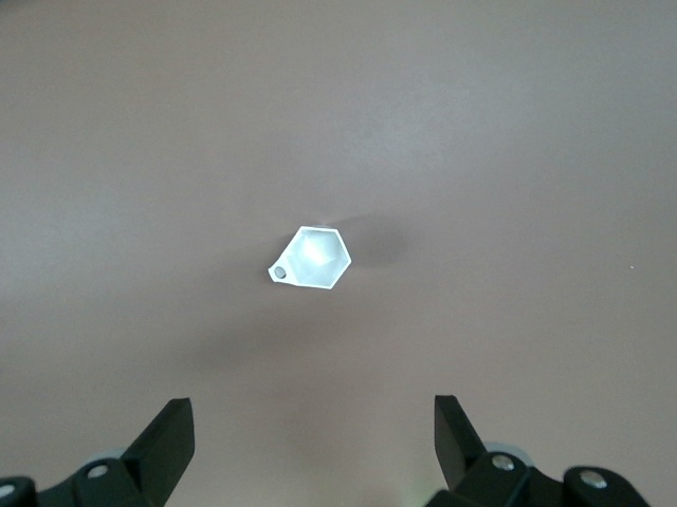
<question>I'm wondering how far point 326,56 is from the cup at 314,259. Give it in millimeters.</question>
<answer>284 mm</answer>
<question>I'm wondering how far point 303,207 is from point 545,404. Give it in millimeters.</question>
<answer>484 mm</answer>
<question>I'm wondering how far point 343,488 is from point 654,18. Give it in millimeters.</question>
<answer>823 mm</answer>
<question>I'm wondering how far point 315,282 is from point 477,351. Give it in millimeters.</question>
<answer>271 mm</answer>
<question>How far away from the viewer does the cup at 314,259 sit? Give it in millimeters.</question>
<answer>602 mm</answer>
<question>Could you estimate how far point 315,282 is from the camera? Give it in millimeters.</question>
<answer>581 mm</answer>
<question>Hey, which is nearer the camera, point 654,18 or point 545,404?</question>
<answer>point 654,18</answer>
